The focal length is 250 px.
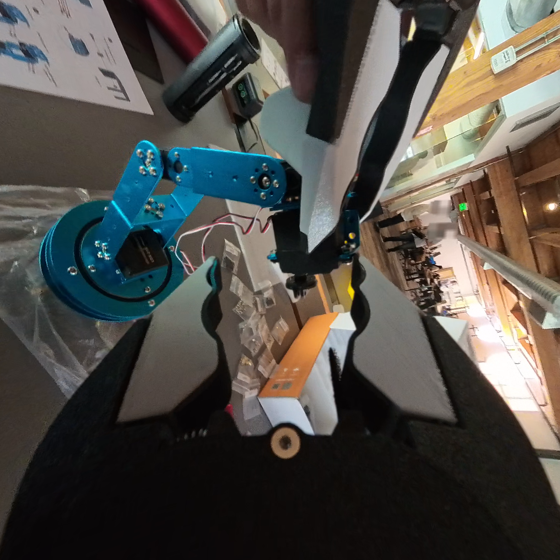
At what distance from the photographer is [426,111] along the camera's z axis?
0.14 metres

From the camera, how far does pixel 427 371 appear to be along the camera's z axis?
0.07m

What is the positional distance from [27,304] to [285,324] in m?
0.42

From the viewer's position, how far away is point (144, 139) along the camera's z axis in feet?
1.31

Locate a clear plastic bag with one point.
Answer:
(13,241)

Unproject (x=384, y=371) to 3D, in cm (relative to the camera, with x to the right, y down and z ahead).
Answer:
(2.9, 2.5, 6.9)

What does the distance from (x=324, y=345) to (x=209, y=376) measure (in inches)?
20.86

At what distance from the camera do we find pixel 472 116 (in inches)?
117.59

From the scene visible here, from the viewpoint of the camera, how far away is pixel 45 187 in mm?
281

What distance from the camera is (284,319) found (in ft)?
1.92

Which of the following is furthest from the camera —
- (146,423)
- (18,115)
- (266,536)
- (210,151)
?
(18,115)

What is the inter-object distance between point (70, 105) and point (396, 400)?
46.1 cm

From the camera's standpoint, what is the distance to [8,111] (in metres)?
0.28

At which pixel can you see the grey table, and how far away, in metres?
(36,137), 0.288 metres

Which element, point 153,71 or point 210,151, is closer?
point 210,151

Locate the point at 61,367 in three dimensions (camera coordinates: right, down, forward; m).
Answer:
(-0.214, 0.087, 0.257)

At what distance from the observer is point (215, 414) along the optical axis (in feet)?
0.20

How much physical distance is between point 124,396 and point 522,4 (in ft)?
13.19

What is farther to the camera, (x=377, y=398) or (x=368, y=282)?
(x=368, y=282)
